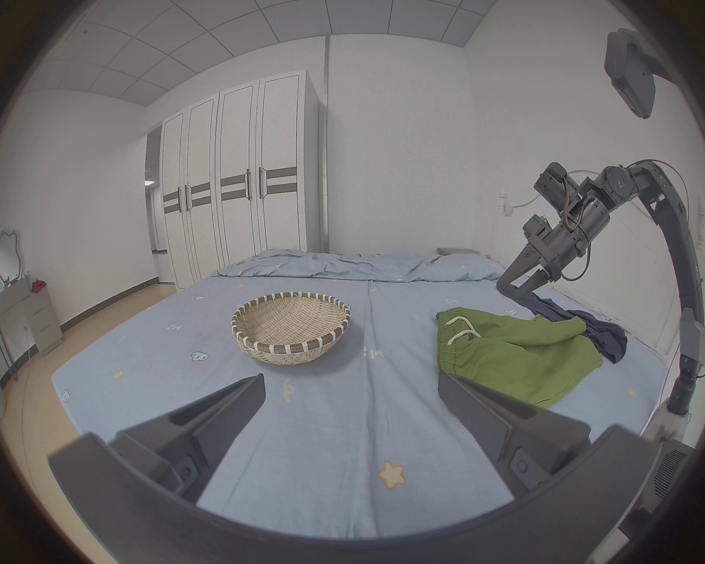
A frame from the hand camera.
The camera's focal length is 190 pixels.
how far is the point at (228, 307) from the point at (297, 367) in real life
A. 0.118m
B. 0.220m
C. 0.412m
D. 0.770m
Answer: C. 0.412m
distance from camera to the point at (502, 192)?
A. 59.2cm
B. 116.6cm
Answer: B. 116.6cm
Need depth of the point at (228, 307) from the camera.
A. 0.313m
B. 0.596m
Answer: B. 0.596m
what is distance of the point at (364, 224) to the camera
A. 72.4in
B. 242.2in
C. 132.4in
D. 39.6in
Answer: A. 72.4in
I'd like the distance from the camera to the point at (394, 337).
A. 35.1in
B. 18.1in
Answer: B. 18.1in
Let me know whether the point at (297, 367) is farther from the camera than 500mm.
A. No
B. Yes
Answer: A. No
